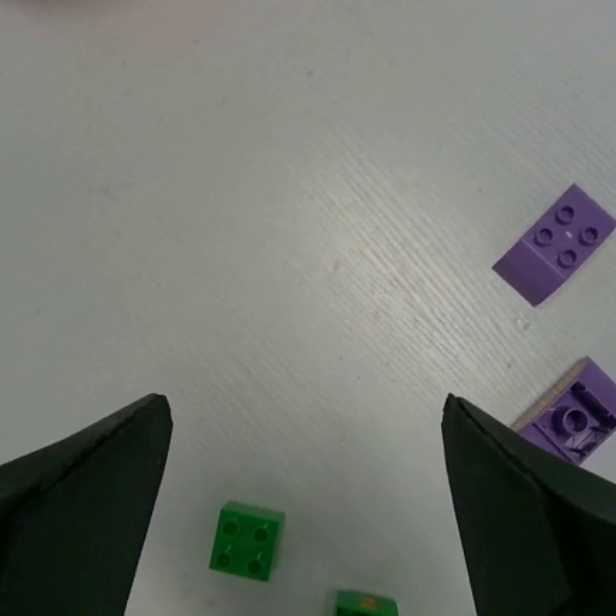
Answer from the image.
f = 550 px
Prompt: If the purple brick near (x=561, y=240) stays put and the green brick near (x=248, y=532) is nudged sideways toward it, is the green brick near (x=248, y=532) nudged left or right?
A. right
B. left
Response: A

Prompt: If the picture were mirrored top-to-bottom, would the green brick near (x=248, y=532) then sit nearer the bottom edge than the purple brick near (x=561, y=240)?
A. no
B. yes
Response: A

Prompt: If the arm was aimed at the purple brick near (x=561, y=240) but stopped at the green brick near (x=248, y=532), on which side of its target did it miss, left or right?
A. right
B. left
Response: B

